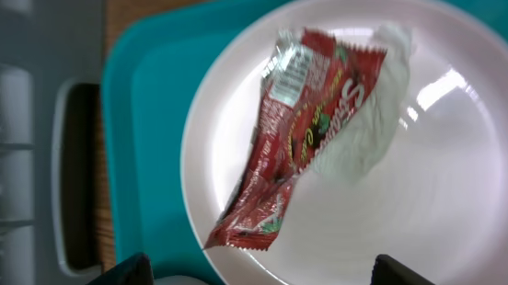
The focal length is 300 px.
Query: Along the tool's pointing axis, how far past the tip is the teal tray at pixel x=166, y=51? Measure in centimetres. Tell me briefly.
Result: About 15.4 centimetres.
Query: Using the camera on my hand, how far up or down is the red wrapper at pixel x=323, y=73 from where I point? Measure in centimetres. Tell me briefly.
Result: A correction of 4.9 centimetres up.
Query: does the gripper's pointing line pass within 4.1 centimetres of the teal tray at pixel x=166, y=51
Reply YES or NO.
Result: NO.
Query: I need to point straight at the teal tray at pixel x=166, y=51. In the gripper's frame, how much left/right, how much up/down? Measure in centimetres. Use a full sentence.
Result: It's 6.9 centimetres left and 5.4 centimetres up in the gripper's frame.
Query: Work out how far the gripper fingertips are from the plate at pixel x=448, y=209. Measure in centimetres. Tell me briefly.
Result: The plate at pixel x=448, y=209 is 11.1 centimetres away.
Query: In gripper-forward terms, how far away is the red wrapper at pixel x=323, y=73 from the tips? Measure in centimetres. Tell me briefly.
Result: Something like 8.1 centimetres.
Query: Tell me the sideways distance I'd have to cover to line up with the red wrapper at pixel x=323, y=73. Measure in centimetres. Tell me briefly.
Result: Roughly 3.1 centimetres right for the red wrapper at pixel x=323, y=73.
